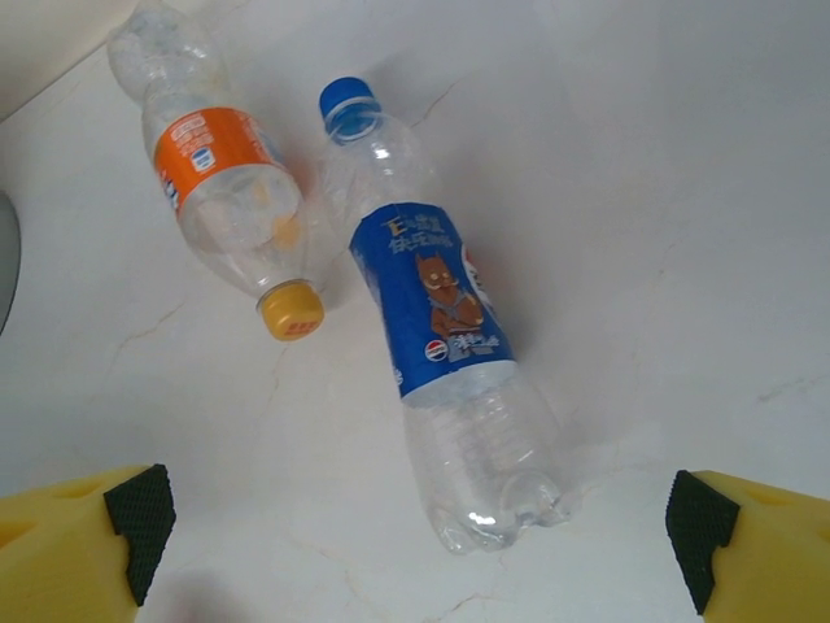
Q1. Judging by the photo, is the orange-labelled bottle at (213, 175) more to the left or more to the right than the Pepsi roundel at (437, 348)?
A. right
B. left
A1. B

Q2. From the camera's view, compared with the blue-labelled bottle at (435, 305), is the orange-labelled bottle at (213, 175) right or left?
A. right
B. left
A2. B

Q3. With respect to the picture, does the blue-labelled bottle at (435, 305) head down or up to reach the orange-labelled bottle at (213, 175)?
A. up
B. down
A3. A

Q4. Along the gripper's pointing axis, does a displacement of 50 cm bring the fingertips beyond the plane level with the orange-labelled bottle at (213, 175)?
A. Yes
B. No
A4. A

